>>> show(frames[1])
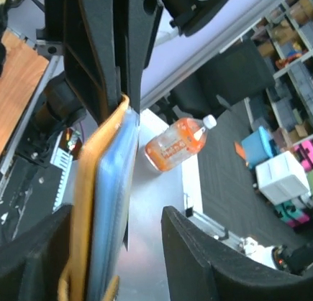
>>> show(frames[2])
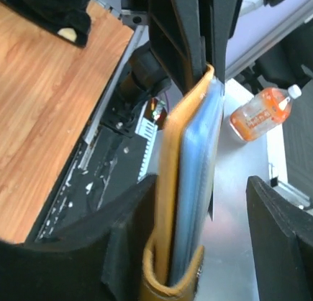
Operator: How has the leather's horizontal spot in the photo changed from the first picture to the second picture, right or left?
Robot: right
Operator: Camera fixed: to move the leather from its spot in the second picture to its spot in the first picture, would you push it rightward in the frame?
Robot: no
